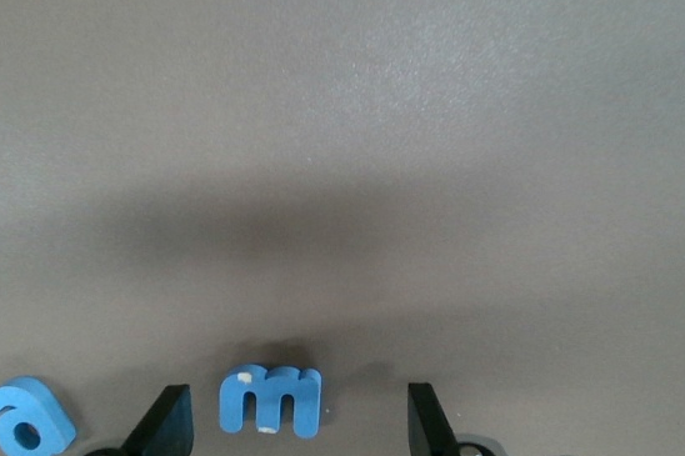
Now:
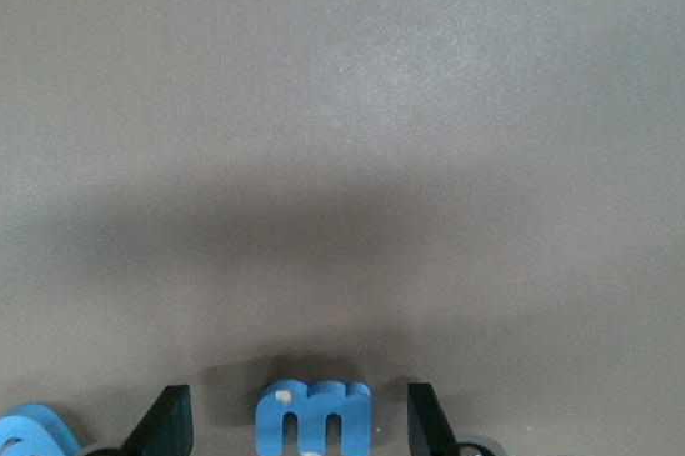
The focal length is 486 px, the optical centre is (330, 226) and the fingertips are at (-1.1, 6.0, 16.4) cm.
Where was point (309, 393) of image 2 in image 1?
[266, 376]
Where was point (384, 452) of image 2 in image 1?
[331, 430]
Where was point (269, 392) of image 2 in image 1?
[232, 374]
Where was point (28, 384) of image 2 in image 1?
[22, 359]
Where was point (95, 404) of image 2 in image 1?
[82, 379]
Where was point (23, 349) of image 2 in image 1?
[19, 328]
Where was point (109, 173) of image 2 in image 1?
[101, 178]
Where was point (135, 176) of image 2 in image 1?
[124, 182]
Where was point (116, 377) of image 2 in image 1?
[101, 357]
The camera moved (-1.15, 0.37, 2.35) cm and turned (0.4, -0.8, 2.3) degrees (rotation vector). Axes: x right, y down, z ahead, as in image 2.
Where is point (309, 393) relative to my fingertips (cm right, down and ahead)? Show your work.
Match in image 1: (266, 376)
Lens distortion: small
Without the rotation = (266, 376) rotated by (-0.4, 0.8, -2.3) degrees = (279, 382)
Parallax in x = 279 - 309 = -30 px
Pixels from centre = 279 - 330 = -51 px
Depth = (focal length · move right - pixels from centre · move ahead) / parallax = (486 · (-1.15) - (-51) · 2.35) / (-30) = (-558.9 - (-119.85)) / (-30) = -439.05 / (-30) = 14.6 cm
Right of the camera = (x - centre x) · depth / focal length = (309 - 330) · 14.6 / 486 = -0.6 cm
Down from the camera = (y - centre y) · depth / focal length = (393 - 226) · 14.6 / 486 = 5.0 cm
Offset = (right, down, depth) - fingertips = (-0.6, 5.0, 14.6) - (-1.1, 6.0, 16.4) = (0.5, -1.0, -1.8) cm
Would the fingertips close on that exact spot? maybe
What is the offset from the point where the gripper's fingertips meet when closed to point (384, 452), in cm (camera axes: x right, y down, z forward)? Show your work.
Match in image 1: (331, 430)
Lens distortion: small
Without the rotation = (331, 430) rotated by (-0.4, 0.8, -2.3) degrees = (346, 434)
Parallax in x = 346 - 384 = -38 px
Pixels from centre = 346 - 330 = 16 px
Depth = (focal length · move right - pixels from centre · move ahead) / parallax = (486 · (-1.15) - 16 · 2.35) / (-38) = (-558.9 - 37.6) / (-38) = -596.5 / (-38) = 15.7 cm
Right of the camera = (x - centre x) · depth / focal length = (384 - 330) · 15.7 / 486 = 1.7 cm
Down from the camera = (y - centre y) · depth / focal length = (452 - 226) · 15.7 / 486 = 7.3 cm
Offset = (right, down, depth) - fingertips = (1.7, 7.3, 15.7) - (-1.1, 6.0, 16.4) = (2.8, 1.3, -0.7) cm
Would the fingertips close on that exact spot? maybe
